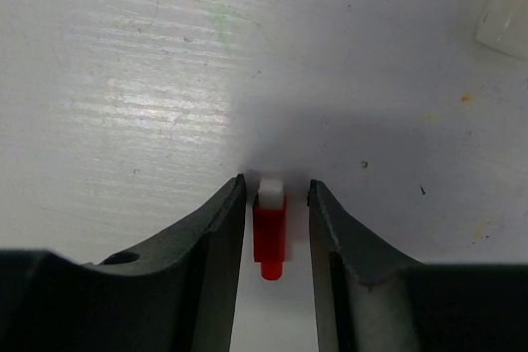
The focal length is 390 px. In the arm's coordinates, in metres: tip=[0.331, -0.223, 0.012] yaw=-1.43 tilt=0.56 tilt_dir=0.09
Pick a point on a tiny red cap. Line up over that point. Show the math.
Tiny red cap: pixel (269, 233)
Going straight down, the gripper lands at: (278, 187)
Offset right in the picture ≈ -0.003 m
Offset up in the picture ≈ -0.016 m
Picture right, in the arm's axes = (cos(yaw), sin(yaw)) = (cos(-1.43), sin(-1.43)) = (0.140, -0.990)
Picture up, in the arm's axes = (-sin(yaw), cos(yaw)) = (0.990, 0.140)
Move = offset right × picture right + offset up × picture up = -0.003 × (0.140, -0.990) + (-0.016) × (0.990, 0.140) = (-0.016, 0.001) m
Goal = tip + move = (0.331, -0.223) + (-0.016, 0.001) = (0.315, -0.222) m
Length of the move = √((-0.016)² + 0.001²) = 0.016 m
Lined up to begin with (within 0.02 m)? 0.016 < 0.02, so yes
